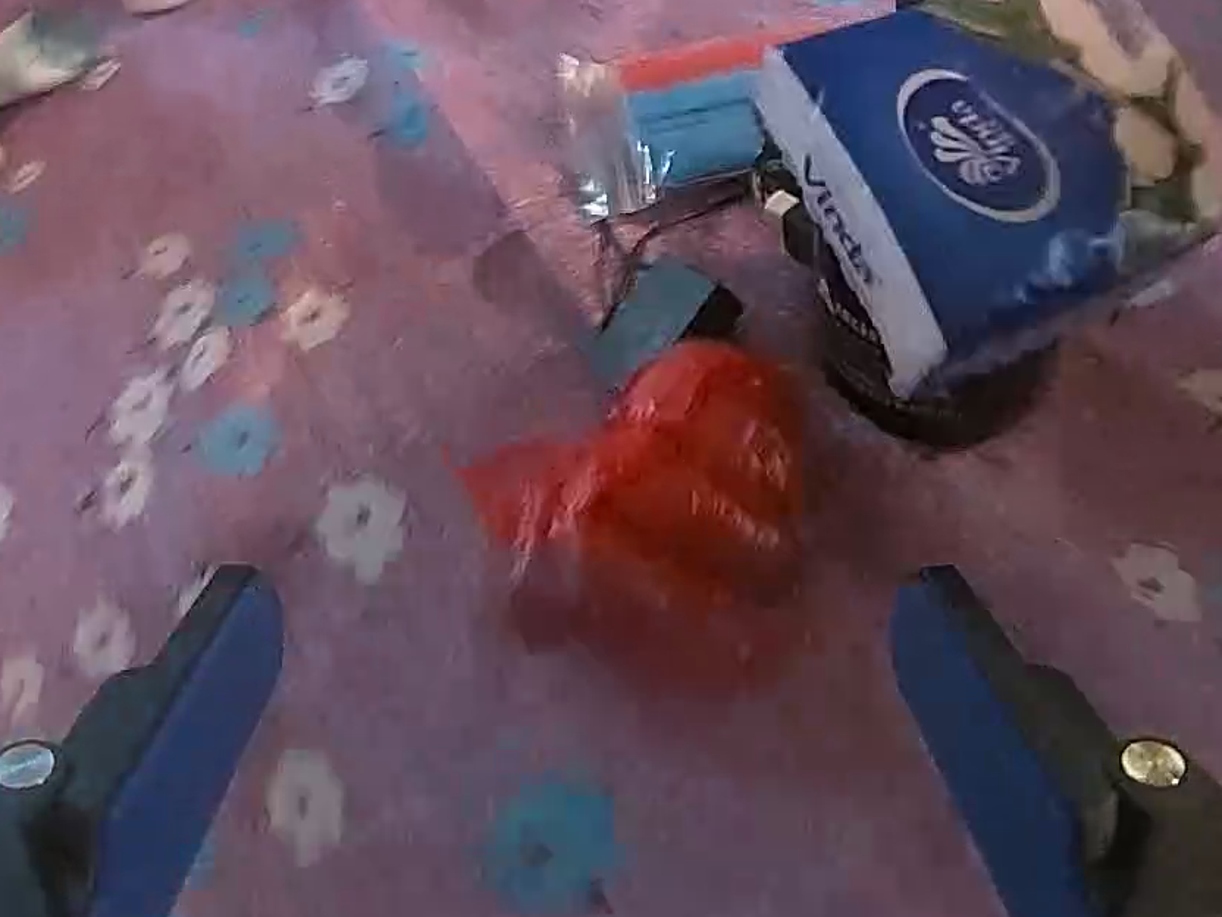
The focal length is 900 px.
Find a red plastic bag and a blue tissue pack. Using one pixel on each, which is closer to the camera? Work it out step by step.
Red plastic bag: pixel (651, 535), depth ≈ 15.1 cm
Blue tissue pack: pixel (1002, 163), depth ≈ 11.5 cm
Depths: 11.5 < 15.1
Answer: blue tissue pack
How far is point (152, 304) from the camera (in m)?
0.26
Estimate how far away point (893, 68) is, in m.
0.12
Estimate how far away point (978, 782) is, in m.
0.08
